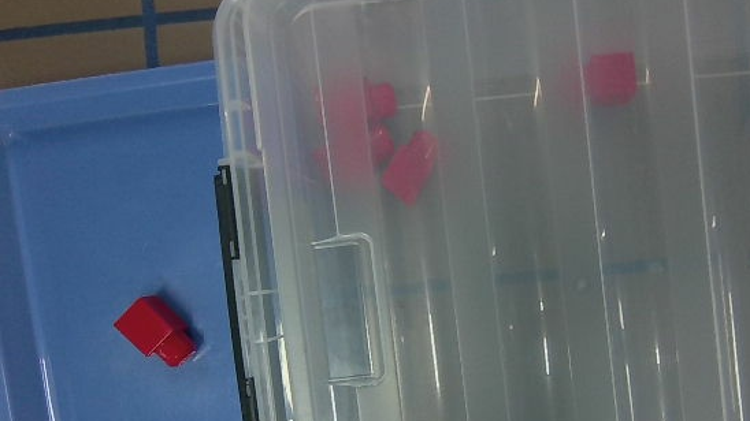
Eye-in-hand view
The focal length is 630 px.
1. How wide is the red block at (151, 324) where the fingers would close on it?
about 0.038 m
2. What does the red block at (151, 324) measure lengthwise?
about 0.058 m
3. Which of the red block at (151, 324) and the black latch at (229, 242) is at the front, depth-wise?
the black latch
4. Checking: how far is the red block at (151, 324) from the black latch at (229, 242)?
about 0.194 m
